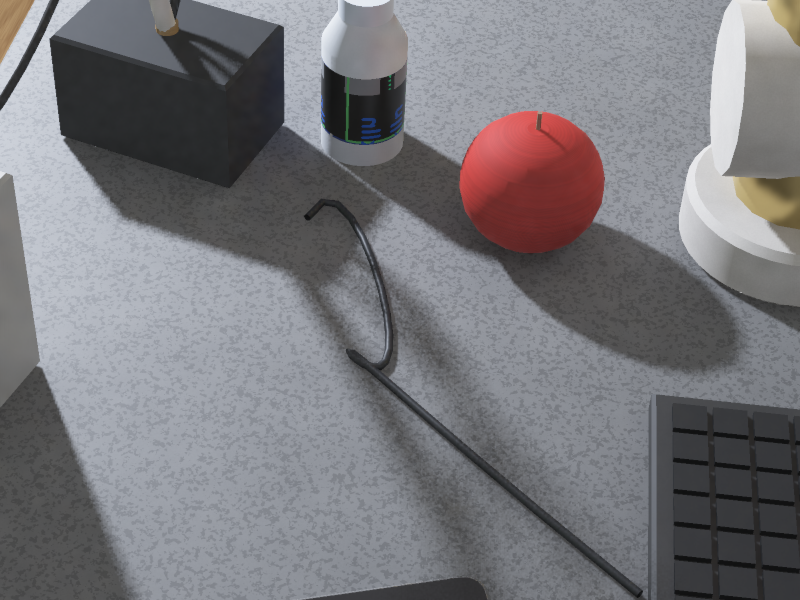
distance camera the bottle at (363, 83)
0.914 m.

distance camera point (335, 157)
0.955 m.

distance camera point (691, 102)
1.010 m.

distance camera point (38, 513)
0.760 m.

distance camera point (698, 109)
1.005 m.

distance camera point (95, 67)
0.915 m.

